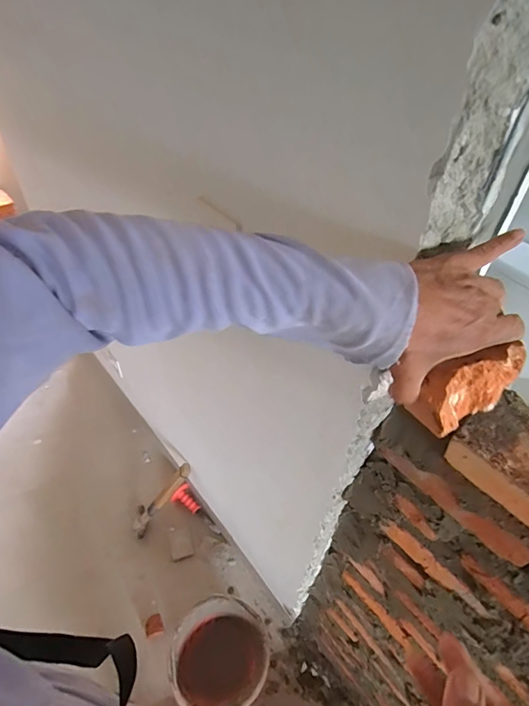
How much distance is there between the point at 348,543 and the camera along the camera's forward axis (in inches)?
28.31

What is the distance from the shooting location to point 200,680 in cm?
100.8

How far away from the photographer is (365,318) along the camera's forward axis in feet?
0.894

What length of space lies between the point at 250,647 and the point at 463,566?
0.774m

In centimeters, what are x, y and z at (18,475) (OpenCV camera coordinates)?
(-84.2, 41.8, 140.6)

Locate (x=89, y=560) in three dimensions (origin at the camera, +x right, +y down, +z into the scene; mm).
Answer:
(-547, 649, 1284)

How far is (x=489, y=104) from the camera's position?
25.4 centimetres

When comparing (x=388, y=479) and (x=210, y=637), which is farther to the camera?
(x=210, y=637)

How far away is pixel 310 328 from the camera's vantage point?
302 millimetres

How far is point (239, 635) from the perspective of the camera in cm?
105.5

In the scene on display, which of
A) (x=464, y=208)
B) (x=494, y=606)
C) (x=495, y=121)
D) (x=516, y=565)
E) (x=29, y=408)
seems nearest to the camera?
(x=495, y=121)

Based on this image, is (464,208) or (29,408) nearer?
(464,208)

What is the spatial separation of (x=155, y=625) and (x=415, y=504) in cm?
95.8

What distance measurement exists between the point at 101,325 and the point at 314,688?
1244mm

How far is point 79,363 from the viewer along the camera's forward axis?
1.531 m

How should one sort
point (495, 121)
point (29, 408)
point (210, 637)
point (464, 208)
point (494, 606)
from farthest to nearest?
point (29, 408) > point (210, 637) > point (494, 606) > point (464, 208) > point (495, 121)

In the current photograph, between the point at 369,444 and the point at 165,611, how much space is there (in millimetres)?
996

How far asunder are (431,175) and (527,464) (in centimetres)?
28.2

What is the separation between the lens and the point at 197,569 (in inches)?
49.85

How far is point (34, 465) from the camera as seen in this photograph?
143.8 cm

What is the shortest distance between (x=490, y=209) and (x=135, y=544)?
1372 mm

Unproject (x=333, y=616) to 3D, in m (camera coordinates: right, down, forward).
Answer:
(0.156, 0.598, 0.933)

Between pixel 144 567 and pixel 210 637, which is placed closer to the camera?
pixel 210 637
